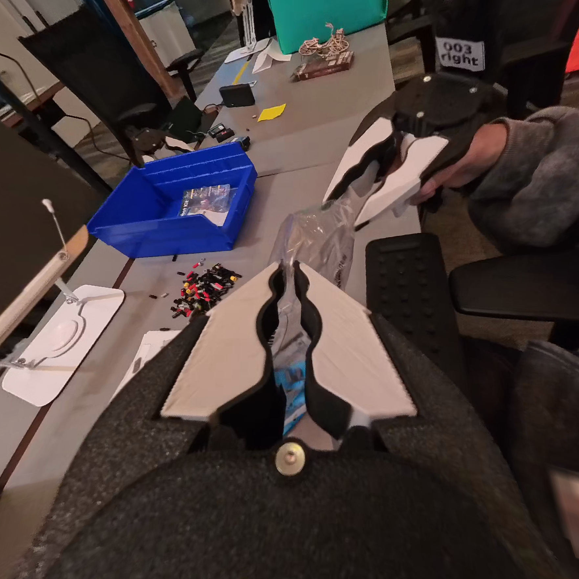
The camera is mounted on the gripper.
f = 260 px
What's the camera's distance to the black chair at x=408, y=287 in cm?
The black chair at x=408, y=287 appears at a camera distance of 34 centimeters.
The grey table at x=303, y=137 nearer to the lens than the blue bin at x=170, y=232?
no
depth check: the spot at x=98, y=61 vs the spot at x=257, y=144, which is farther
From the camera's viewpoint, the farther of the spot at x=98, y=61 and the spot at x=257, y=144 is the spot at x=98, y=61.
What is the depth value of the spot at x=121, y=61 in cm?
The picture puts the spot at x=121, y=61 at a depth of 137 centimeters.
